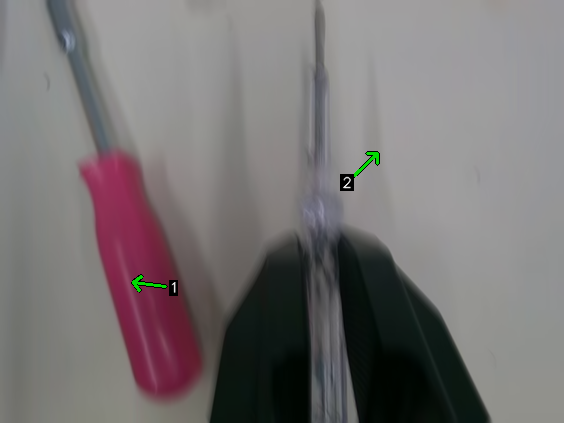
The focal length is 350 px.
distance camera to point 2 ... 5.5 inches.
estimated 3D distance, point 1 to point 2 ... 4.1 inches.
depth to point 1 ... 4.8 inches.
